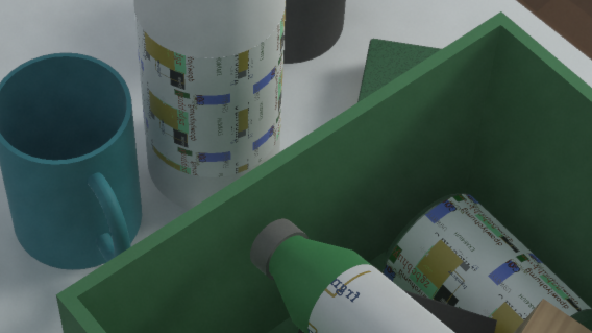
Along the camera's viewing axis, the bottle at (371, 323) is 70.9 centimeters out.
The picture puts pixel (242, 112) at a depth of 87.2 centimeters.
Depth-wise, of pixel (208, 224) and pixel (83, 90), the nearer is pixel (208, 224).
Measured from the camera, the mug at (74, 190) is 85.3 centimeters away.
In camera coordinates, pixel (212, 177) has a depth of 91.8 centimeters.
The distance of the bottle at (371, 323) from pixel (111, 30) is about 40.8 centimeters.
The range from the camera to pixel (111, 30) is 103.9 centimeters.
